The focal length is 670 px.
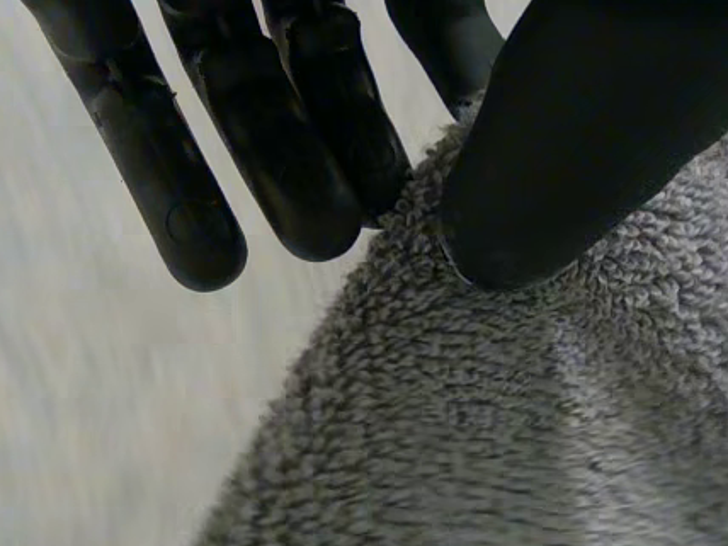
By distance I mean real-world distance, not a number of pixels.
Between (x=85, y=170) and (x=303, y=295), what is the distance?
0.662 ft

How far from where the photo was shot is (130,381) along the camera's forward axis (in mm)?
546

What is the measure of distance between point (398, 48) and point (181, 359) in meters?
0.340

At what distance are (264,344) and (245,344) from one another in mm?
16

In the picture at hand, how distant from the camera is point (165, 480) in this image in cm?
55.9

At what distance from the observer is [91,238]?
0.530 metres

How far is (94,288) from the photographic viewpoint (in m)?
0.533

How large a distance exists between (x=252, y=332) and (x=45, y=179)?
0.201m

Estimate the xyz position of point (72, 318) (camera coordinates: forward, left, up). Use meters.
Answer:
(0.528, 0.226, -0.036)

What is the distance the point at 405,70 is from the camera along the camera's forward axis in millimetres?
621

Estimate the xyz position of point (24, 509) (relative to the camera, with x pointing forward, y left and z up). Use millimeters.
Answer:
(522, 260, -182)

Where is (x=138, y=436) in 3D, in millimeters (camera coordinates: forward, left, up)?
(550, 182, -133)

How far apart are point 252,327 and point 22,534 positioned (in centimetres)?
23.4

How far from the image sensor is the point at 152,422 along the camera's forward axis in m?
0.553

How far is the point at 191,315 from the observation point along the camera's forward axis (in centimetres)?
56.1

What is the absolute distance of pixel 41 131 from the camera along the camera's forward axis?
51.4cm

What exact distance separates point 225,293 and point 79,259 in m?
0.116

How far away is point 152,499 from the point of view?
55.6cm
